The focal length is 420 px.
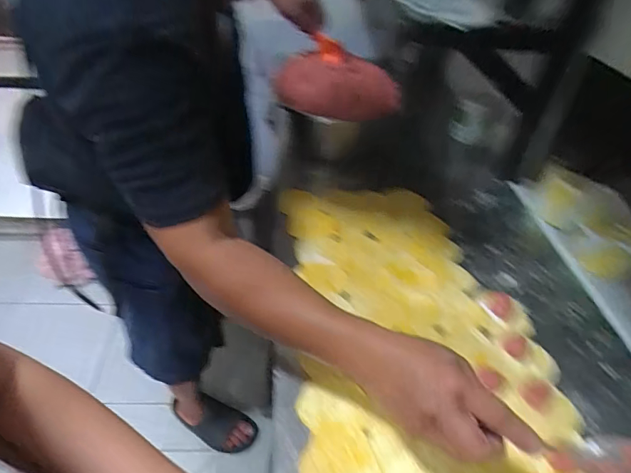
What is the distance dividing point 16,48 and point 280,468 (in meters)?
2.520

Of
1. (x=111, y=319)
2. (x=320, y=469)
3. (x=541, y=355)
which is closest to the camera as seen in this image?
(x=320, y=469)

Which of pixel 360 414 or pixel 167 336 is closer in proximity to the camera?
pixel 360 414

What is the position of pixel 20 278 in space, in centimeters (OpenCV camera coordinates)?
(-111.2, 16.0, 151.4)

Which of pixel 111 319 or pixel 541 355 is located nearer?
pixel 541 355

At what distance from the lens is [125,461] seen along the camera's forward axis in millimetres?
315

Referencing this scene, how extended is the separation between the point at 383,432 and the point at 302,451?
0.094 meters

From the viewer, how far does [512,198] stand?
0.847 meters

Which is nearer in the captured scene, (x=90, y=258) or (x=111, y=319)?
(x=90, y=258)

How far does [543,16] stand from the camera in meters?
0.683

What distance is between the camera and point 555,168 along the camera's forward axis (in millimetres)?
810

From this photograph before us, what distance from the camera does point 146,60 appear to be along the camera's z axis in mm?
393

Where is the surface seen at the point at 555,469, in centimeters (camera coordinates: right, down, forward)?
(25.3, 24.7, 46.5)

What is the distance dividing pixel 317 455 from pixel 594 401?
0.346 meters

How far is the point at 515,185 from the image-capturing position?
0.841 metres

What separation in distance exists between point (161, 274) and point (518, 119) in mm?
770

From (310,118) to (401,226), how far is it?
0.265 metres

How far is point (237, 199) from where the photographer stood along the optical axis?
29.89 inches

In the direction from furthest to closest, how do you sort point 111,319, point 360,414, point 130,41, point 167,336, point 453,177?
point 111,319, point 453,177, point 167,336, point 360,414, point 130,41

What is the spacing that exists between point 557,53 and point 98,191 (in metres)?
0.776

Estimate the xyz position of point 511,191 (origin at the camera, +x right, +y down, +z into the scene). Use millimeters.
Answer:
(379, -87, 847)

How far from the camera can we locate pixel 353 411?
49.3 centimetres

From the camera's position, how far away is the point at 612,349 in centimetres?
57.9
